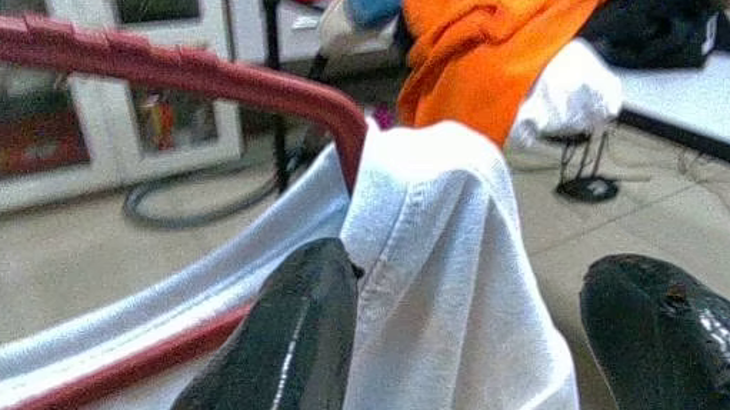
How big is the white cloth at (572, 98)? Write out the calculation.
Physical size ≈ 12.0 cm
Endpoints: (522, 149), (605, 66)
Apparent size = √((605 - 522)² + (149 - 66)²) = 117 px
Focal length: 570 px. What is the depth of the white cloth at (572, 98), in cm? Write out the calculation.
Distance = focal length × physical size / apparent size = 570 × 12.0 / 117 = 58.5 cm
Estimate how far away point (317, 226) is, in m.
0.165
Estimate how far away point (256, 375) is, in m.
0.064
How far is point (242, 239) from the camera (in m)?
0.189
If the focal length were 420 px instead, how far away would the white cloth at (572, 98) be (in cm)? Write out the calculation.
Distance = focal length × physical size / apparent size = 420 × 12.0 / 117 = 43.1 cm
